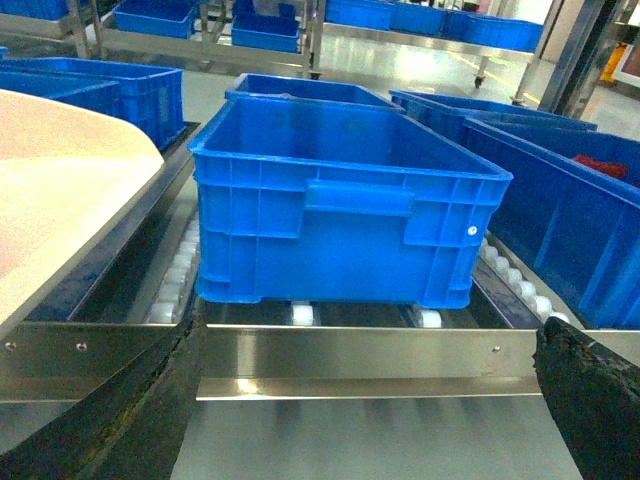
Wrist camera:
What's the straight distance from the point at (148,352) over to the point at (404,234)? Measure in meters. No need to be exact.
Estimated: 0.36 meters.

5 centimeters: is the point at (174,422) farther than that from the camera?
yep

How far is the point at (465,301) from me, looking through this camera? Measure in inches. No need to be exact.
Roughly 19 inches.

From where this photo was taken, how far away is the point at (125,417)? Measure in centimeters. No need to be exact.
Looks like 7 centimeters.

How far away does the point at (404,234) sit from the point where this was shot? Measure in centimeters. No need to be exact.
Depth: 42 centimeters.

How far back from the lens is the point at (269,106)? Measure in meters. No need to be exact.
0.75 meters from the camera.

